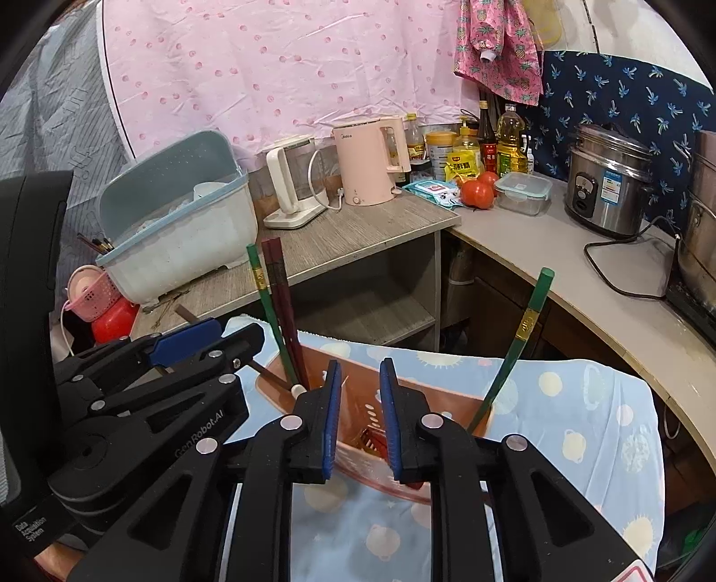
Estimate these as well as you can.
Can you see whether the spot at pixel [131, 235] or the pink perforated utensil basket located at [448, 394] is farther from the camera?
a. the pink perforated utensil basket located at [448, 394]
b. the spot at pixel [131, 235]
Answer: b.
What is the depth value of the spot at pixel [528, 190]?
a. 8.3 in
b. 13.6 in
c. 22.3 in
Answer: c.
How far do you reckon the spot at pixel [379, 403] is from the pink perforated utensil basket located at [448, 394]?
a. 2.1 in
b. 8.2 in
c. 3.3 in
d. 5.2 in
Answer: c.
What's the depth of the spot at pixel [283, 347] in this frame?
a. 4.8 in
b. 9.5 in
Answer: b.
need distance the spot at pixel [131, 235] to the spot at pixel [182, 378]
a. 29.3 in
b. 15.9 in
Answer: a.
